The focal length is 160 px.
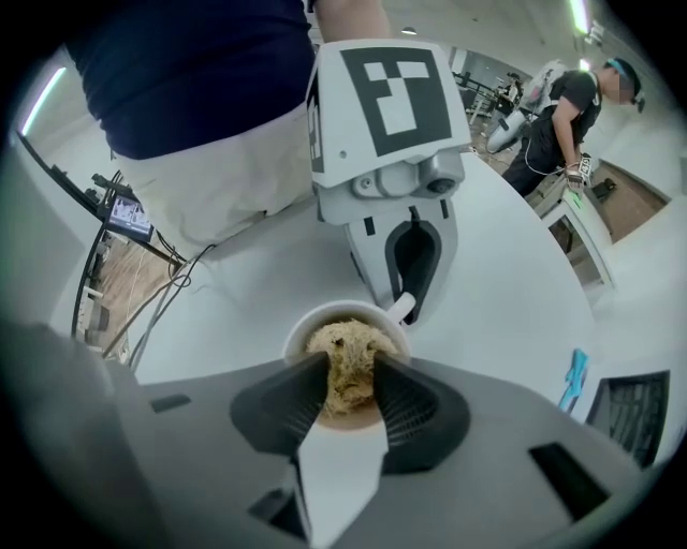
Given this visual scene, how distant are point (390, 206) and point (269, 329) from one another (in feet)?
0.614

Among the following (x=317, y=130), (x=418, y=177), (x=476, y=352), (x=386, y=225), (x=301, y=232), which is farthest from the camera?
(x=301, y=232)

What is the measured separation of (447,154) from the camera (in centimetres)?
7.3

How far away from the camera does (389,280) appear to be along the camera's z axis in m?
0.128

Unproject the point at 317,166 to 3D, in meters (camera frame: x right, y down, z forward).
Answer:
(-0.017, -0.057, 0.078)

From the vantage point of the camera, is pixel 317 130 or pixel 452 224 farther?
pixel 452 224

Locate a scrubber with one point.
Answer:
(347, 349)

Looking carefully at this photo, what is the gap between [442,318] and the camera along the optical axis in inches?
7.19

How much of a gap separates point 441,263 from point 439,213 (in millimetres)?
42

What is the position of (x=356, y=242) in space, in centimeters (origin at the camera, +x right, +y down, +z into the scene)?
(0.6, -2.1, 11.4)

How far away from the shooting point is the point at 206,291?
20.0cm

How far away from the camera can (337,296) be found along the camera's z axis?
0.197m

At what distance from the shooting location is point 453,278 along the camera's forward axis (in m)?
0.204

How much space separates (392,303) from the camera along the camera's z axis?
0.133 meters

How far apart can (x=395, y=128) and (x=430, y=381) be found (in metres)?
0.122

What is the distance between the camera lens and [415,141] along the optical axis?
65 millimetres

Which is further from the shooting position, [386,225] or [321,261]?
[321,261]
